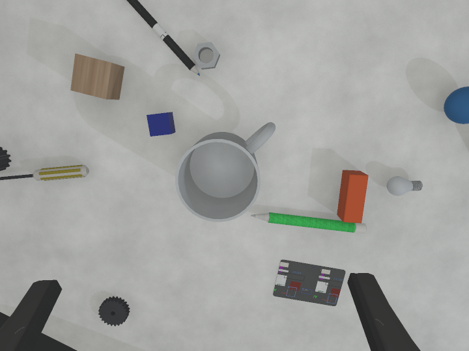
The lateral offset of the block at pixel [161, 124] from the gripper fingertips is 67 mm to the left.
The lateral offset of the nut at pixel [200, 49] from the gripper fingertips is 22 mm to the left.
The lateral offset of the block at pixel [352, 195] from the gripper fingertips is 148 mm to the right.
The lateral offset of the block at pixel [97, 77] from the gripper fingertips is 127 mm to the left.
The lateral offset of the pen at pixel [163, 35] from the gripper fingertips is 62 mm to the left.
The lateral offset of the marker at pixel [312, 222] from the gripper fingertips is 108 mm to the right.
